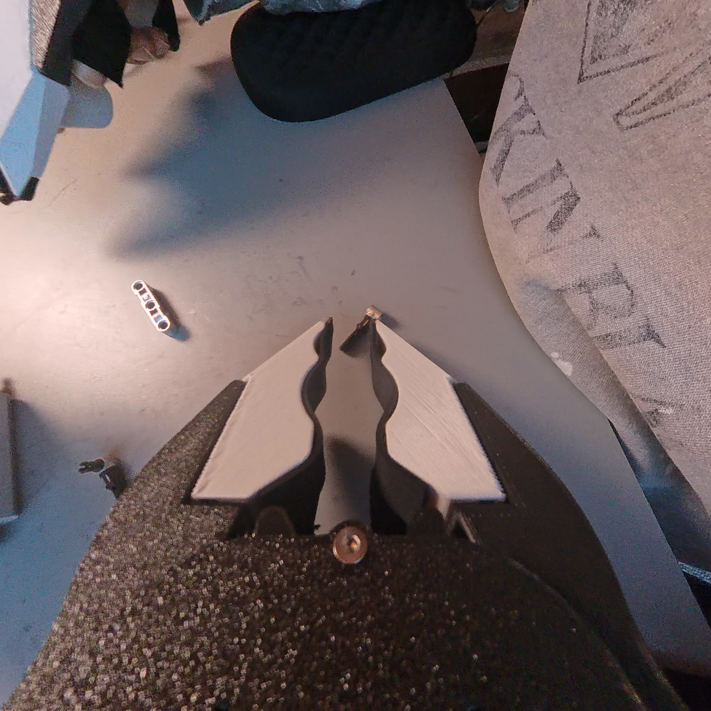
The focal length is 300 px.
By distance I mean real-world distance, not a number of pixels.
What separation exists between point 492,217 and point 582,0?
0.266 feet

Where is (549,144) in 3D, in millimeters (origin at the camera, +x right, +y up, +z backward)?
(89, 97, -138)

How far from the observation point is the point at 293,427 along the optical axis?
0.260ft

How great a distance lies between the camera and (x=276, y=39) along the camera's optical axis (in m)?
0.219

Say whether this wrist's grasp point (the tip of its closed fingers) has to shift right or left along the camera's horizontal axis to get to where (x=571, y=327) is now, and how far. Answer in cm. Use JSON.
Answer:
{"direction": "right", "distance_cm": 10.6}

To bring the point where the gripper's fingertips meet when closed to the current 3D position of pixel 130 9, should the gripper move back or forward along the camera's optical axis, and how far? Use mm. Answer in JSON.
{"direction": "forward", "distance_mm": 26}

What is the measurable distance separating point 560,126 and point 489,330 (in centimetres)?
9.5

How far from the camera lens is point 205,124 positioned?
0.224 metres

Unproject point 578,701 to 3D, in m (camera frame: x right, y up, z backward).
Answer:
(0.028, -0.043, -0.037)

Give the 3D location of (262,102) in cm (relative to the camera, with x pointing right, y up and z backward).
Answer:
(-6.8, 18.5, -21.8)

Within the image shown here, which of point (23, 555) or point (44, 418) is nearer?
point (23, 555)

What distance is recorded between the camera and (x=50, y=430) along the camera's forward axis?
0.158 meters

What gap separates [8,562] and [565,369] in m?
0.286

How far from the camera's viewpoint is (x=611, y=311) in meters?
0.125

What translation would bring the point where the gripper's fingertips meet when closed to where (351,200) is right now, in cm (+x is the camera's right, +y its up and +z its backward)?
(-0.3, 8.8, -4.4)

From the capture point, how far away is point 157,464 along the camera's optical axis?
0.228ft

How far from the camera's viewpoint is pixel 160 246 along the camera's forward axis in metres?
0.192

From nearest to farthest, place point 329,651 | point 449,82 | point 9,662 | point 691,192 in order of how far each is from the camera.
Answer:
point 329,651 → point 691,192 → point 9,662 → point 449,82

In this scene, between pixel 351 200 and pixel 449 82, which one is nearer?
pixel 351 200

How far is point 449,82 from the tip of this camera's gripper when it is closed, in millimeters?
247

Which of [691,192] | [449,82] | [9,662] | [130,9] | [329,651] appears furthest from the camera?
[449,82]

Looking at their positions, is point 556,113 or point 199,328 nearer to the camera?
point 556,113

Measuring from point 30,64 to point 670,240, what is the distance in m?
0.274

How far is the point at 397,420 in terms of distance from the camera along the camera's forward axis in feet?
0.271

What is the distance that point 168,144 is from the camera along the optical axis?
8.64 inches

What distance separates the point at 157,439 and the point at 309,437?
122 millimetres

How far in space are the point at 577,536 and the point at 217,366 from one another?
6.45 inches
